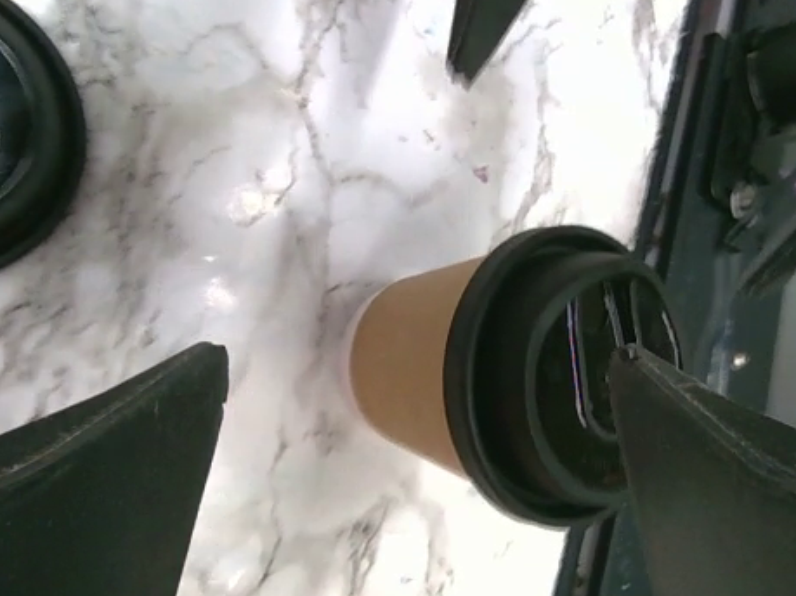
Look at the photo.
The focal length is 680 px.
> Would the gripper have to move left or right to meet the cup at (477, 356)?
Right
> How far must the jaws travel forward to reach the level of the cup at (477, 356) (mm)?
Roughly 18 millimeters
